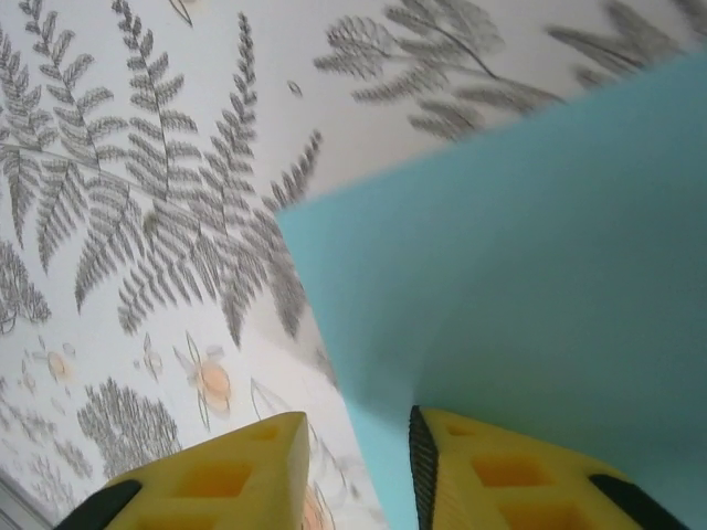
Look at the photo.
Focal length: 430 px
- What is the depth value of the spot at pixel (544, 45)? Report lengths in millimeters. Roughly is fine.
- ~67mm.
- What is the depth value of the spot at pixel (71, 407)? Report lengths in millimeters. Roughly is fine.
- ~168mm.
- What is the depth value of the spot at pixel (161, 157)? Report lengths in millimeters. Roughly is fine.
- ~108mm.
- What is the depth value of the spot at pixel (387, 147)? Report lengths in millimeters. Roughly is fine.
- ~83mm.
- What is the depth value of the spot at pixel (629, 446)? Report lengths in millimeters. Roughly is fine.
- ~81mm.
